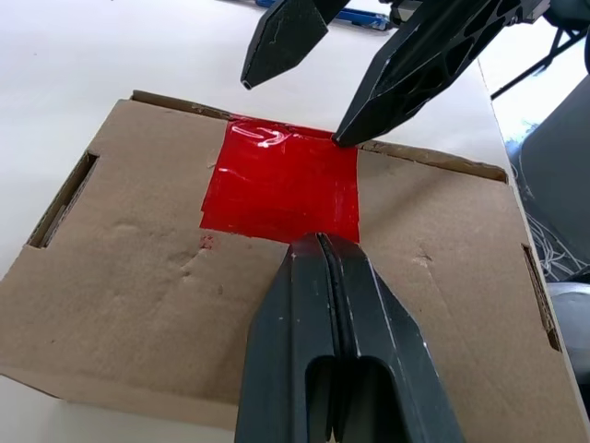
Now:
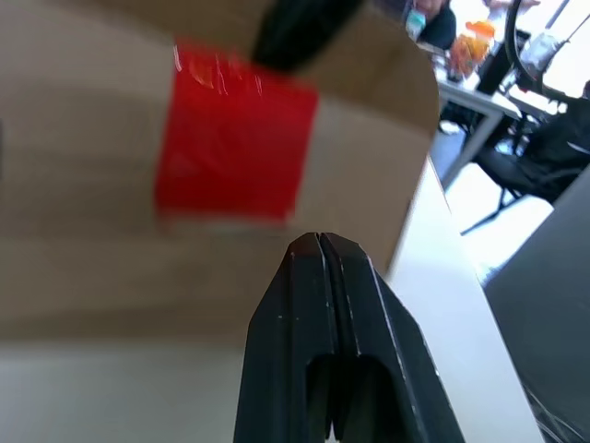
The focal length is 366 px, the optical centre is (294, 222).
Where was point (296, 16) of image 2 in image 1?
out of view
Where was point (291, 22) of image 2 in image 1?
out of view
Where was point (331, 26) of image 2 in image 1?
out of view
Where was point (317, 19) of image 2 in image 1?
out of view
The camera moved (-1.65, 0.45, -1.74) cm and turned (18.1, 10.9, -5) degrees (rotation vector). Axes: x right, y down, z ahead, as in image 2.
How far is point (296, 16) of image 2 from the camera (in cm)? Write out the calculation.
In image 1: out of view, so can't triangulate
Estimated depth ~ 12.8 cm
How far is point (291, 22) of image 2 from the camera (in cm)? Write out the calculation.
In image 1: out of view, so can't triangulate
Estimated depth ~ 12.9 cm
